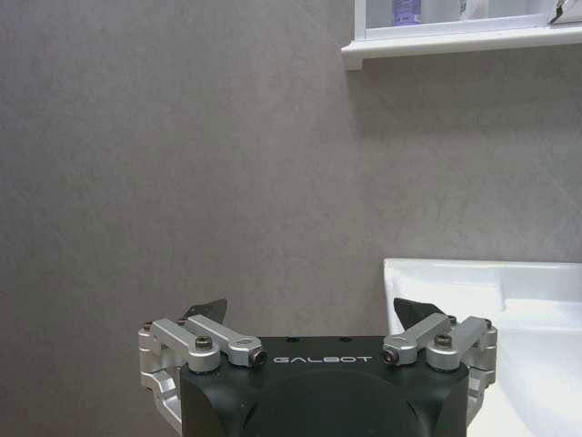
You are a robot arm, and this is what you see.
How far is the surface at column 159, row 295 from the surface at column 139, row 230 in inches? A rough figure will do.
I'd say 2 in.
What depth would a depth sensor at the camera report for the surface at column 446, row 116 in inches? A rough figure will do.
It's roughly 8 in from the lens.
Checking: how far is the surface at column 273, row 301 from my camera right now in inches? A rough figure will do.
Somewhere near 10 in.
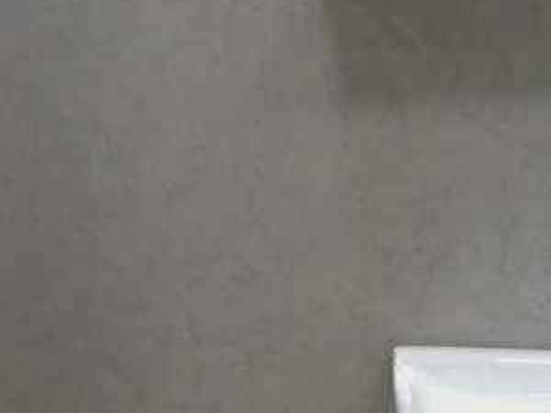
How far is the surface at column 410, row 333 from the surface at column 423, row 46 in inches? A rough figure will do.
I'd say 3 in.
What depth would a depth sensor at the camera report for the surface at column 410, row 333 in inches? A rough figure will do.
It's roughly 9 in from the lens.
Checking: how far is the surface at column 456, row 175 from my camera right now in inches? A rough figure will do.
Somewhere near 9 in.
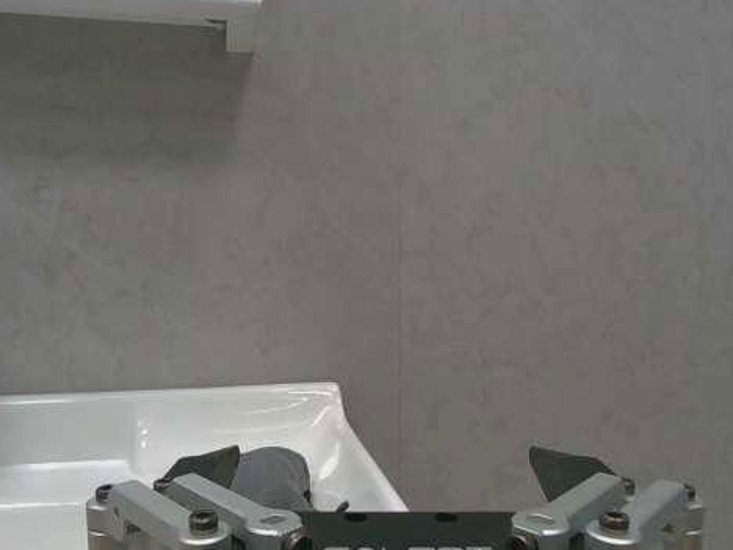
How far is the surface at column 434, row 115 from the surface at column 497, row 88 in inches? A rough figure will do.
I'd say 3 in.
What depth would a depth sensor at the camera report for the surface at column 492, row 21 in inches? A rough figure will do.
It's roughly 29 in from the lens.
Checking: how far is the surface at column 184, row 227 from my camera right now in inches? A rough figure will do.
Somewhere near 26 in.
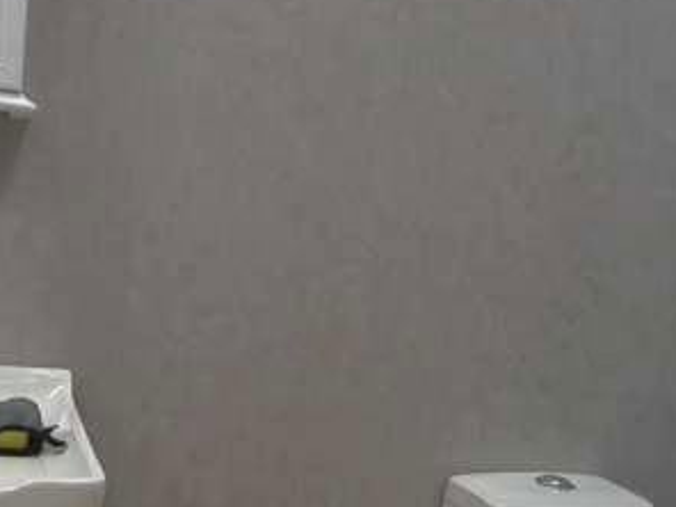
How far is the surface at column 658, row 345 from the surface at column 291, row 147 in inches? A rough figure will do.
I'd say 32 in.
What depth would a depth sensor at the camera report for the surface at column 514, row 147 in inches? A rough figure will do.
It's roughly 63 in from the lens.
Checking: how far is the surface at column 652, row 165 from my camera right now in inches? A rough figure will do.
Somewhere near 67 in.
